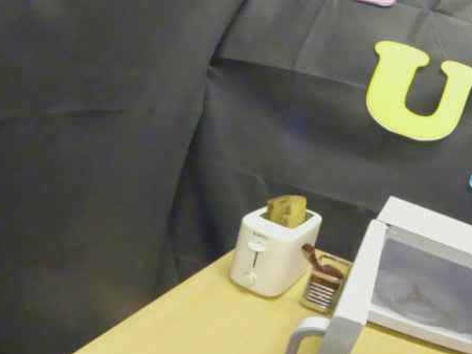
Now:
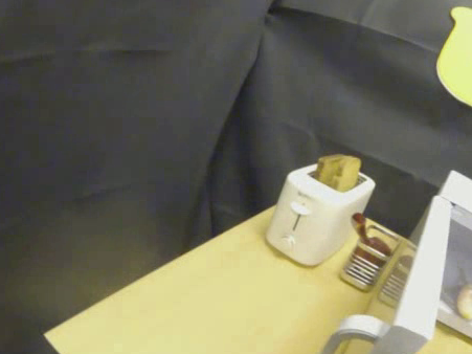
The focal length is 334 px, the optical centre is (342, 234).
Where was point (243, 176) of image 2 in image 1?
[202, 226]
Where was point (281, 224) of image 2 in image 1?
[241, 263]
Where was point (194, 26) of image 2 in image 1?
[144, 85]
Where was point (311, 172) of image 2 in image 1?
[262, 213]
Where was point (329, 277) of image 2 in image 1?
[291, 304]
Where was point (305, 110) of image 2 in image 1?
[250, 156]
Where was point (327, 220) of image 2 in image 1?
[281, 254]
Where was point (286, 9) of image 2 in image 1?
[226, 60]
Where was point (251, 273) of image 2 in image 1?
[220, 309]
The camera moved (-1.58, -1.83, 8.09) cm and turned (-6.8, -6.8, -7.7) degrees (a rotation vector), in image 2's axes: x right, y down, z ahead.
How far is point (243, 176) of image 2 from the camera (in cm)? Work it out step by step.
In image 1: (202, 226)
Lens distortion: too large to triangulate
Estimated depth: about 105.8 cm
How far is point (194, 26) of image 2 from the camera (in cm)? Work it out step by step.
In image 1: (144, 85)
Lens distortion: too large to triangulate
Estimated depth: about 58.8 cm
